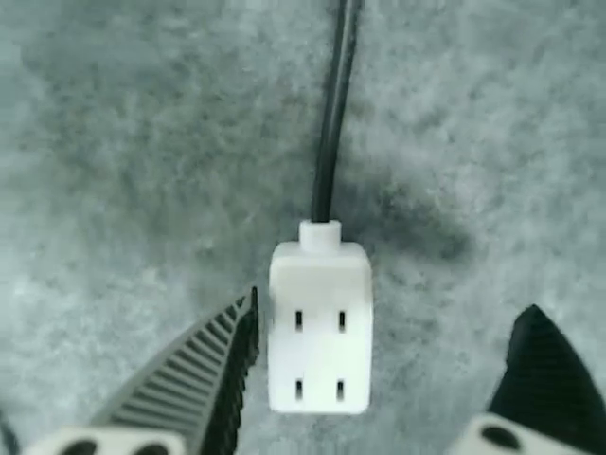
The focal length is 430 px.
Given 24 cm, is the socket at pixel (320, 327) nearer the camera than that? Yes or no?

yes

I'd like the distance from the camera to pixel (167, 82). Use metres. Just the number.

0.121

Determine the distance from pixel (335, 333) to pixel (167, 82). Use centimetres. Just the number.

8.6

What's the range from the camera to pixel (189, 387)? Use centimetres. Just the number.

8.5

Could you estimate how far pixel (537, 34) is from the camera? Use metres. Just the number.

0.111

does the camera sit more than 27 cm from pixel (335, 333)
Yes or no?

no

